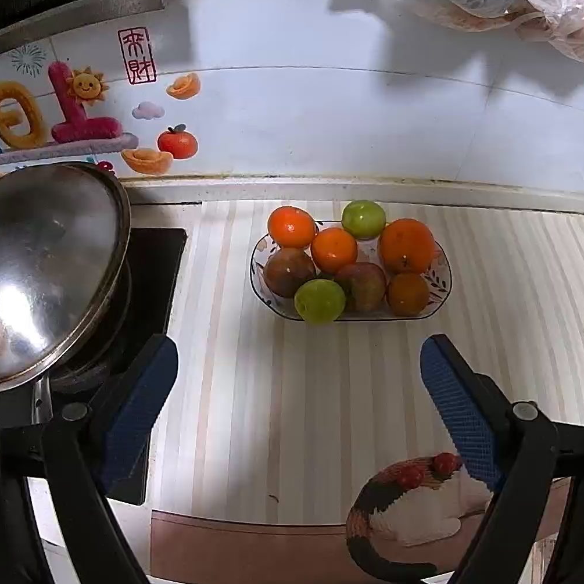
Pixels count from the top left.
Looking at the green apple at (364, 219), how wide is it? 6.0 centimeters
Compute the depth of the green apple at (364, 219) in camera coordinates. 47.0 centimeters
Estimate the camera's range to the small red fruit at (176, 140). 49.2 centimeters
